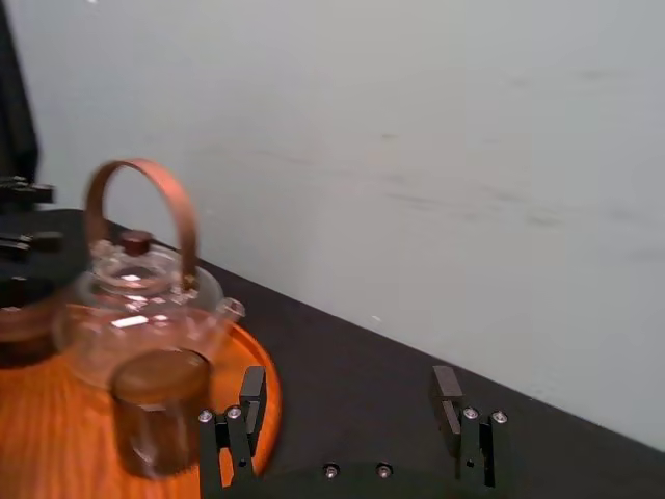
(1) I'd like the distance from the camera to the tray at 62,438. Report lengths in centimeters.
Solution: 29.3 cm.
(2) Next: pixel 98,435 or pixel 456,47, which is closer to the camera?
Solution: Pixel 98,435.
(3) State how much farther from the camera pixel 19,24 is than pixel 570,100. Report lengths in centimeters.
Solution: 50.1 cm.
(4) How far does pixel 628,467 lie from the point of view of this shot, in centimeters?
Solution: 32.3 cm.
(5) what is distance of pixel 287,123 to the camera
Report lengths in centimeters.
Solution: 50.0 cm.
